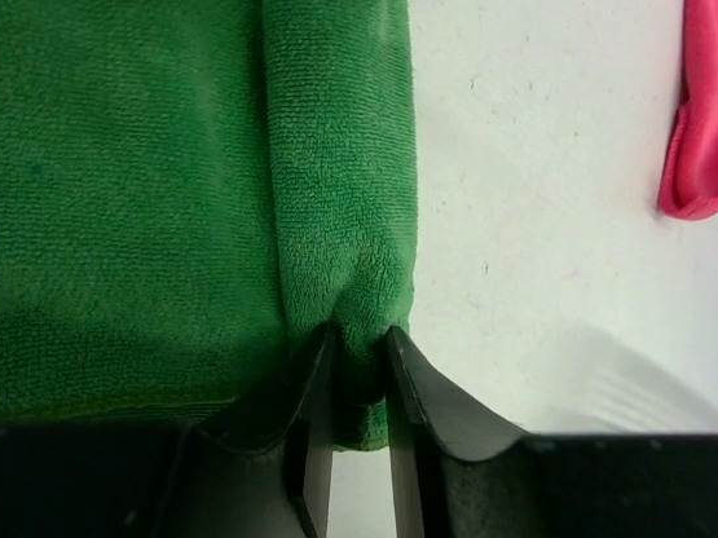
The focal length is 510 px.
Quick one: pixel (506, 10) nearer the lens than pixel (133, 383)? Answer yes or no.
No
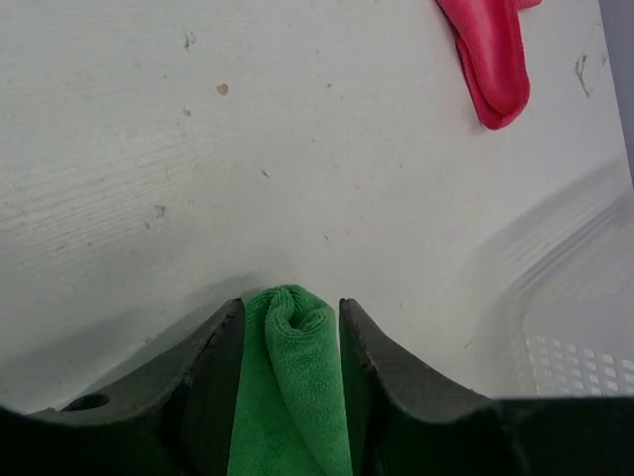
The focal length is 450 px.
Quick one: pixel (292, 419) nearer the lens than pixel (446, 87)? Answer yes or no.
Yes
